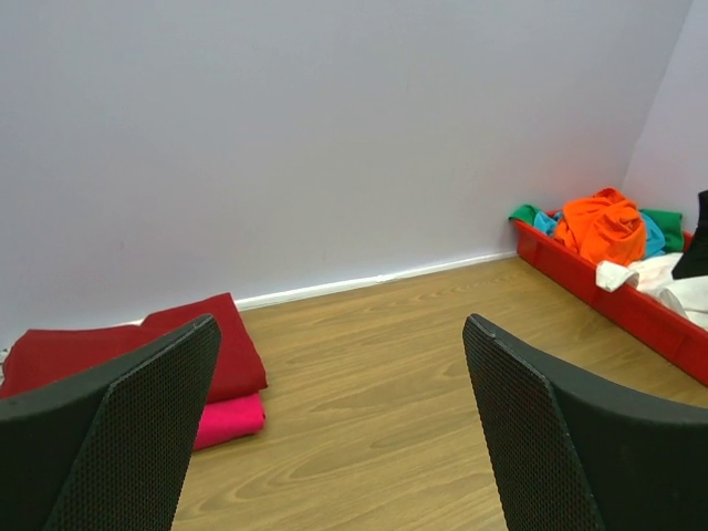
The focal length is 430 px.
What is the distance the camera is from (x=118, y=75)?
0.516 meters

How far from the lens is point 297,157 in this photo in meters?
0.648

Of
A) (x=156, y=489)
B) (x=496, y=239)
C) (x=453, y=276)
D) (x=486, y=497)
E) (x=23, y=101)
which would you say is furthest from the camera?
(x=496, y=239)

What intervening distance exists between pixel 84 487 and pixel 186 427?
0.044 m

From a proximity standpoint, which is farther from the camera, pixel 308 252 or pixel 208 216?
pixel 308 252

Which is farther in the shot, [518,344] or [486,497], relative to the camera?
[486,497]

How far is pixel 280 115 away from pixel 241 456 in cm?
44.5

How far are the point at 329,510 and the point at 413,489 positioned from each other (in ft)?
0.296

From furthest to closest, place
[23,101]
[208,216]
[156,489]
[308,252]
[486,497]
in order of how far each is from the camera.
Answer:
[308,252] → [208,216] → [23,101] → [486,497] → [156,489]

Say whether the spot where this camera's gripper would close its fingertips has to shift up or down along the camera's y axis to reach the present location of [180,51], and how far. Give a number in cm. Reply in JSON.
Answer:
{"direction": "up", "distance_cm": 28.8}

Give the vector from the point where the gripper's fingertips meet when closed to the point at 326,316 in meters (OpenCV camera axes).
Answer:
(-0.042, 0.055, 0.547)

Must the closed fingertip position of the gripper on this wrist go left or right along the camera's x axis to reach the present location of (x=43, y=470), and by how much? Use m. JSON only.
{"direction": "left", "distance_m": 0.044}

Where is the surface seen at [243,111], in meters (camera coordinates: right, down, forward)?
(-0.154, -0.218, 0.588)

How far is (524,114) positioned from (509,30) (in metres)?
0.145

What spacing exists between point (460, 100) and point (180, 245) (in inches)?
19.52

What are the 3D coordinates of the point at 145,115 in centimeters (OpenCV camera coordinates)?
(-27.0, -19.8, 54.8)

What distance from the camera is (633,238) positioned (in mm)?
763

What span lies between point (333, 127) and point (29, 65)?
0.371 meters

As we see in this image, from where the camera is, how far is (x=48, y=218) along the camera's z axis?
22.29 inches

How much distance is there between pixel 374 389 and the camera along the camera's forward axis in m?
0.568

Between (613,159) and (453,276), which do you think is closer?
(453,276)

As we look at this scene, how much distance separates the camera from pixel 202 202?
2.070 feet

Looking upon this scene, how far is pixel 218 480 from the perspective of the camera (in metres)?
0.452

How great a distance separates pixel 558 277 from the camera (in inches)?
31.27

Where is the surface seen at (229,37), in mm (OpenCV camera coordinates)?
(-160, -293, 538)

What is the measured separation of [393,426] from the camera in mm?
519

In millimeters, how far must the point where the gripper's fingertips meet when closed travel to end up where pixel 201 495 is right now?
389
